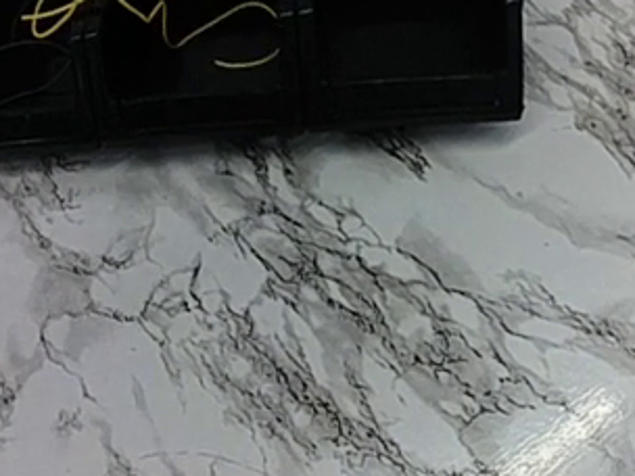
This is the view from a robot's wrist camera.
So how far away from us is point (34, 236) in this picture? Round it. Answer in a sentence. Looking through the camera, point (34, 236) is about 41 centimetres away.
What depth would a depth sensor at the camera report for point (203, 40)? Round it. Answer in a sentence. Point (203, 40) lies at roughly 47 centimetres from the camera.
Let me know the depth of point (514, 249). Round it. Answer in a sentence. The range from the camera to point (514, 249) is 38 centimetres.
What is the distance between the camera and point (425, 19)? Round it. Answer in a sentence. Along the camera's viewing axis, point (425, 19) is 46 centimetres out.
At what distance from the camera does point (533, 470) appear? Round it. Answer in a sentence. Point (533, 470) sits 32 centimetres from the camera.
